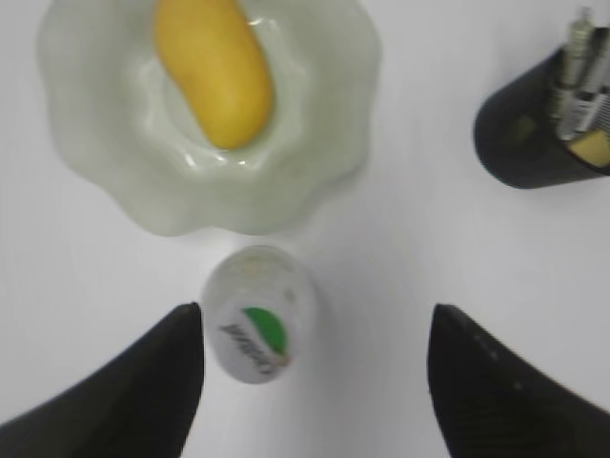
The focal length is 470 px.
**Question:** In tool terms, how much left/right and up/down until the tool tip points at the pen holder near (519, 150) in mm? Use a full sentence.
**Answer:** To center the pen holder on the tool axis, the gripper moves 134 mm right and 5 mm up.

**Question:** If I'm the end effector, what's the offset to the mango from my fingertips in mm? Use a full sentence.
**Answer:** For the jaws to reach the mango, they need to travel 63 mm left, 66 mm up and 207 mm forward.

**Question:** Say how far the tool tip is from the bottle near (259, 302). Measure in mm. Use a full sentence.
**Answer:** The straight-line distance between the gripper tips and the bottle near (259, 302) is 58 mm.

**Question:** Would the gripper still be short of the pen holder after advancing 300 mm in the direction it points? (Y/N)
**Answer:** N

